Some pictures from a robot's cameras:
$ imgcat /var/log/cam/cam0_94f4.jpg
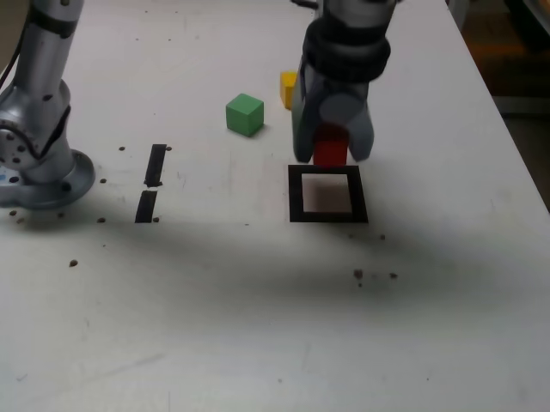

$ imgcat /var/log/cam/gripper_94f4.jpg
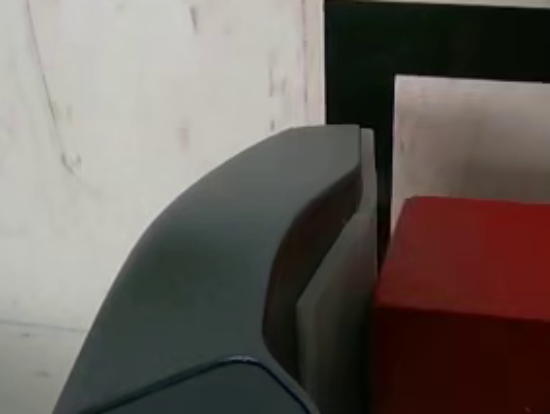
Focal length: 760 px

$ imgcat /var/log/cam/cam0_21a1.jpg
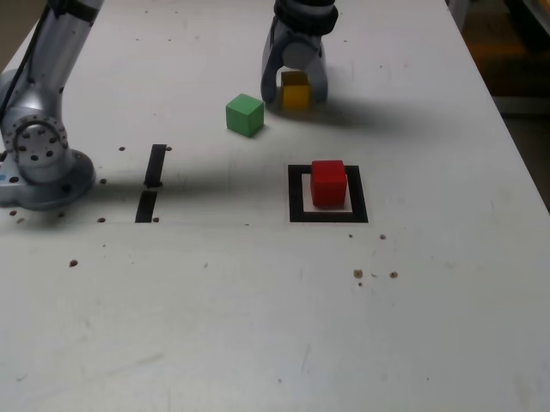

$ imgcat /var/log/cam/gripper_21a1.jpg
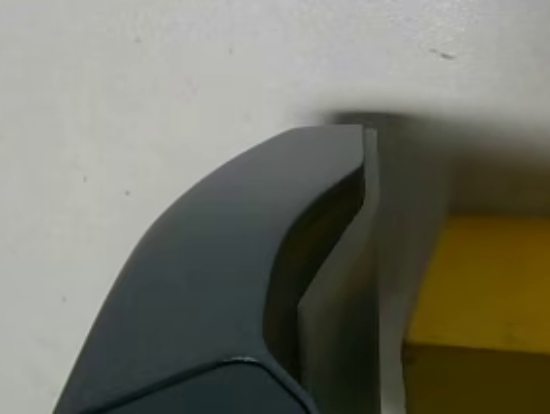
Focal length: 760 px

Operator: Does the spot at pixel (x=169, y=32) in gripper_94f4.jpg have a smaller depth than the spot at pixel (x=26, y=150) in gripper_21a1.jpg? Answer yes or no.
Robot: No
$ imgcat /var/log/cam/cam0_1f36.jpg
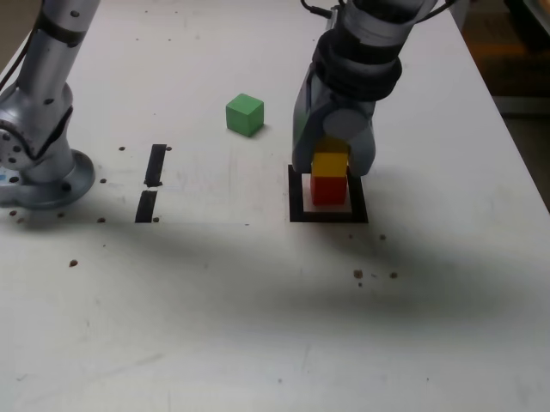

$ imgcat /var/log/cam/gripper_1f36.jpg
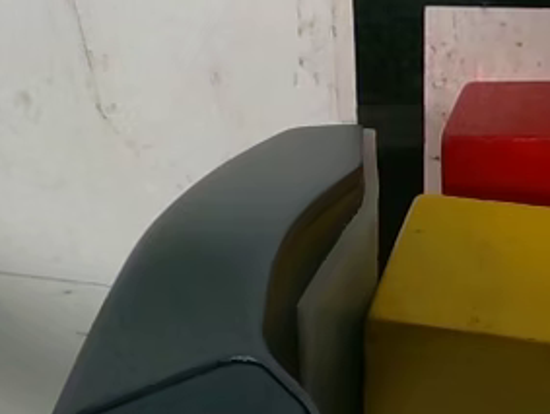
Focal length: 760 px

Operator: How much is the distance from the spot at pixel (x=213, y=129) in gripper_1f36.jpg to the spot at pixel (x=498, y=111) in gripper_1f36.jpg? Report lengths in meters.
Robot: 0.085
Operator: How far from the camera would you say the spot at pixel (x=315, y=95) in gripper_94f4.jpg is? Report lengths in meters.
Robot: 0.200
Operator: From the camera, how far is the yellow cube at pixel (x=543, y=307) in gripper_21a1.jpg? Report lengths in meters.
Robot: 0.111
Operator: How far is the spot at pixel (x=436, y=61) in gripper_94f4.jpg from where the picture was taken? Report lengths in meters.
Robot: 0.188
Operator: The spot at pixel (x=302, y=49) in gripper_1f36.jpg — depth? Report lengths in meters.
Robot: 0.201
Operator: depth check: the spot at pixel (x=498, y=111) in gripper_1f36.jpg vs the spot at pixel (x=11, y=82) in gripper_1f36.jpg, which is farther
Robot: spot at pixel (x=11, y=82) in gripper_1f36.jpg
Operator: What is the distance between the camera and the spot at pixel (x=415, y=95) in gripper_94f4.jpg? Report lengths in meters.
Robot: 0.193
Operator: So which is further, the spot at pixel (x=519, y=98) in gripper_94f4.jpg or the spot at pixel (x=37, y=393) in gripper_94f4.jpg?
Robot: spot at pixel (x=37, y=393) in gripper_94f4.jpg
